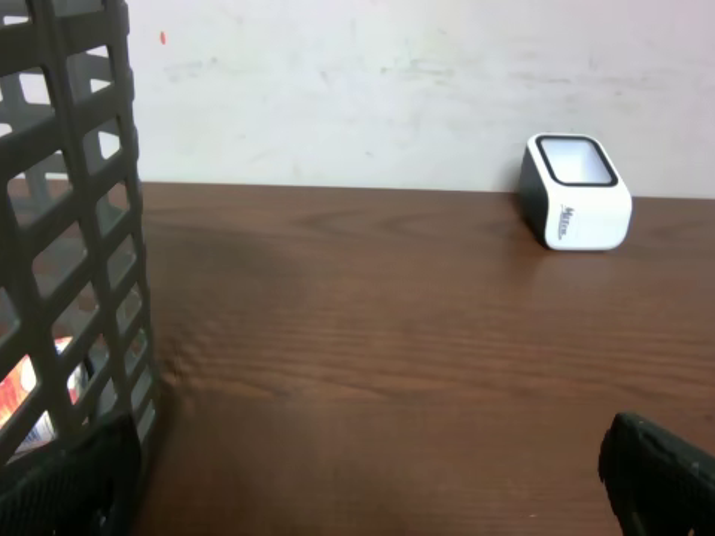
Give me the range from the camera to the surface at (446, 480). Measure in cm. 26.4
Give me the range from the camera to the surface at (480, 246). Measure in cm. 48.0
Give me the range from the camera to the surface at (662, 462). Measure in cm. 7.6
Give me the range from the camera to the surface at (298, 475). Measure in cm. 26.4
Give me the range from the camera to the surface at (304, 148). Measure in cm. 56.6
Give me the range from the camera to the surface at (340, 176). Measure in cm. 58.2
